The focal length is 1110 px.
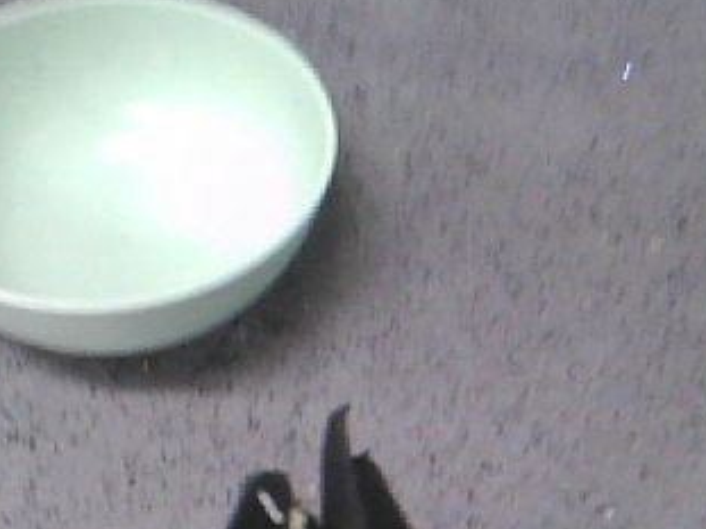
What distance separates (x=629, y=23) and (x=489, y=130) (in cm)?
9.2

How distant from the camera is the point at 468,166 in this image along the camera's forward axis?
405 mm

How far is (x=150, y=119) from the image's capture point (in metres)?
0.390

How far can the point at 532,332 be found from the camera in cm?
36.0

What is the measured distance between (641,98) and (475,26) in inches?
2.85

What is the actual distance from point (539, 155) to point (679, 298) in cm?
7.4

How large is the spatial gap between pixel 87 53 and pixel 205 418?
13.5 cm

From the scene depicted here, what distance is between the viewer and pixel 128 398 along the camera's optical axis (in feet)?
1.094

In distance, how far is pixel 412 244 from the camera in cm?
38.0

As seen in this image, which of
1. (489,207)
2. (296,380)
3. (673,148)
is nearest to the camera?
(296,380)

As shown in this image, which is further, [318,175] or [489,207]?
[489,207]

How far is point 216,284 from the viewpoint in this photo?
0.292 m

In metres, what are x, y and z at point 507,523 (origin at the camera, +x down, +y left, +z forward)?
(0.072, -0.043, 0.317)

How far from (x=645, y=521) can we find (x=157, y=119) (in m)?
0.206

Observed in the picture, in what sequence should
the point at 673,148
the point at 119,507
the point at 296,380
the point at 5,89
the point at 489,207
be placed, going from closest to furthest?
the point at 119,507, the point at 296,380, the point at 5,89, the point at 489,207, the point at 673,148

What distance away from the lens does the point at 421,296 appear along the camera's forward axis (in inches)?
14.41

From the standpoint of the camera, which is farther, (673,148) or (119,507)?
(673,148)

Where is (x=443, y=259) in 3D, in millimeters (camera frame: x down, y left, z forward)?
(-2, -30, 376)

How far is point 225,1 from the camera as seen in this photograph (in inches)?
18.02

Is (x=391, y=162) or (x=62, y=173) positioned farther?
(x=391, y=162)

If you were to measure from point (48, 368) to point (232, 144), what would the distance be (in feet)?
0.328

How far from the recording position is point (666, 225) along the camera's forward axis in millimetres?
393

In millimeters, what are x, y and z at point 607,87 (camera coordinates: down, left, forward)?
(-68, -98, 437)
